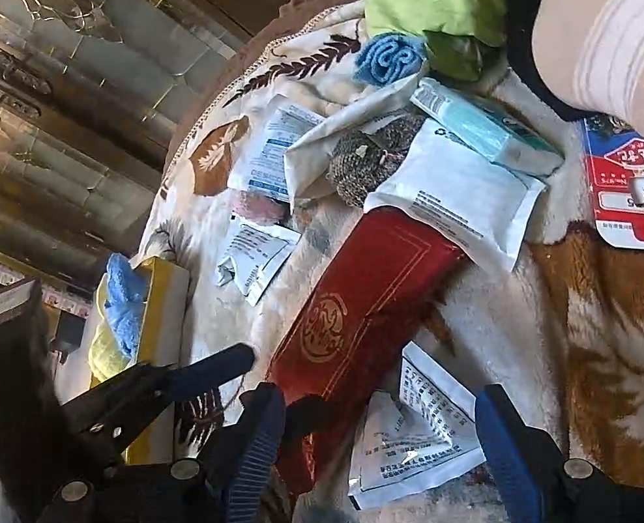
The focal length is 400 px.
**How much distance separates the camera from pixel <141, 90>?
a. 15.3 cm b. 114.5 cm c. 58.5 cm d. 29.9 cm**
b

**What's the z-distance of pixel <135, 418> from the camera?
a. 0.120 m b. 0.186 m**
b

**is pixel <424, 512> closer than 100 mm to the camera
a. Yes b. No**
b

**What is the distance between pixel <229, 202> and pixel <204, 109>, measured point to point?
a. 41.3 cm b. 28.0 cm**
b

